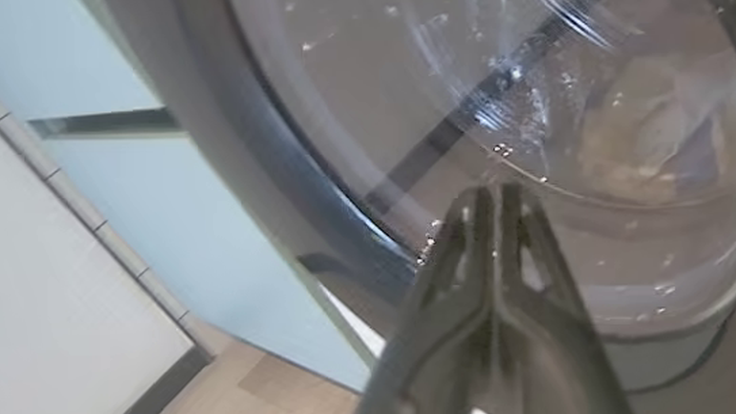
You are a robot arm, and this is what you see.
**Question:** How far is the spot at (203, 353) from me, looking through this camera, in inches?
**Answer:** 48.5

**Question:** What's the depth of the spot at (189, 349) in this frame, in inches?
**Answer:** 47.7

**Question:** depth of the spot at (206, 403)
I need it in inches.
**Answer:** 44.7

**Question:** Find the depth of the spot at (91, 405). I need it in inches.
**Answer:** 45.2

